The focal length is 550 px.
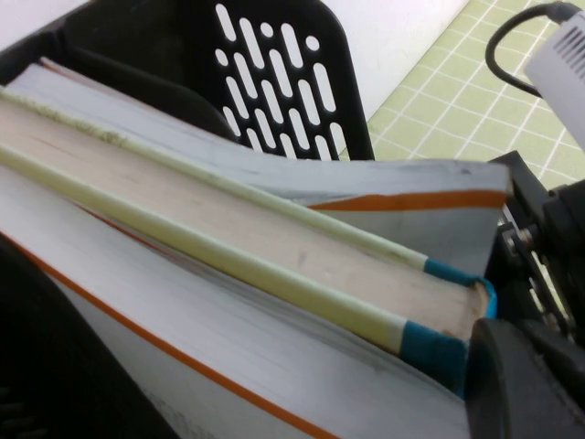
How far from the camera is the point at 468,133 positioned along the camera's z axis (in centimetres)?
67.5

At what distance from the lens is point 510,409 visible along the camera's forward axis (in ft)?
0.267

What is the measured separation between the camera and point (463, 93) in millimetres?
724

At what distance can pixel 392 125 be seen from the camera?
27.07 inches

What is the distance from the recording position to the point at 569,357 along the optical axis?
9.7 cm

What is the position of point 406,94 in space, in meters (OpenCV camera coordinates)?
(0.144, -0.169, 0.725)

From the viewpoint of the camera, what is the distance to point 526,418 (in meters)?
0.078

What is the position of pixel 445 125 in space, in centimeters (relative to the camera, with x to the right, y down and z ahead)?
(18.4, -12.1, 68.4)

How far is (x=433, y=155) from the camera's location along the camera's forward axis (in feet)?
2.137

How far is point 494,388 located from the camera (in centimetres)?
9.3

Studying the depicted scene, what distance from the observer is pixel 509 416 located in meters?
0.080
